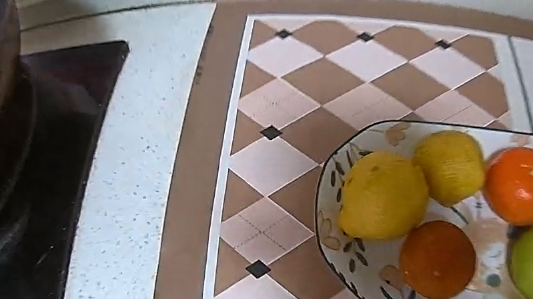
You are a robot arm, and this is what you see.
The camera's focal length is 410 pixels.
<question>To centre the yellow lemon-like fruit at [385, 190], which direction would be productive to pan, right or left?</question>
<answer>right</answer>
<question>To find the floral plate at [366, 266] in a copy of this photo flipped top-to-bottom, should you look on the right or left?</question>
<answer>right</answer>
